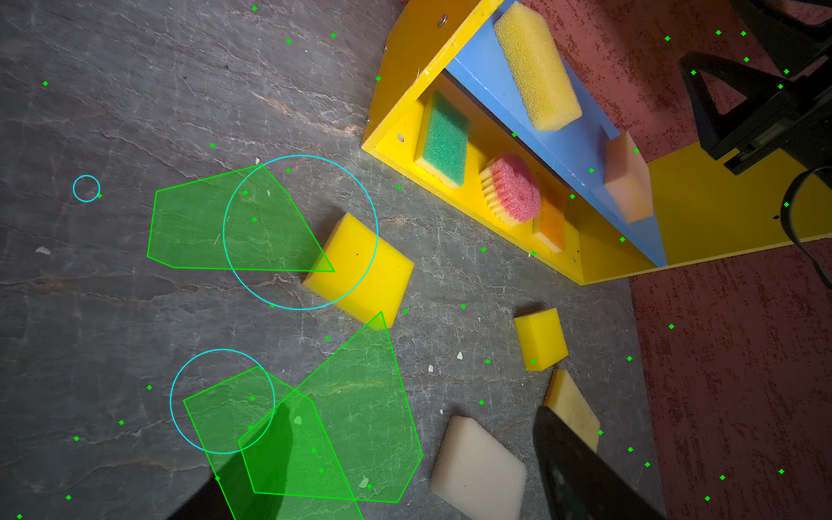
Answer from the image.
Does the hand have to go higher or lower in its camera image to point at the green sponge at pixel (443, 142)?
up

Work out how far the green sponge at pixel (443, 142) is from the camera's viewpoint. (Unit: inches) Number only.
15.2

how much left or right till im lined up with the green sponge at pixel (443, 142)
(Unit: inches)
right 1.8

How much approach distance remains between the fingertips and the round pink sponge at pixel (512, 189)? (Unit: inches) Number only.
14.2

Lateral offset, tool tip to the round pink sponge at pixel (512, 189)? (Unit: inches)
right 6.0

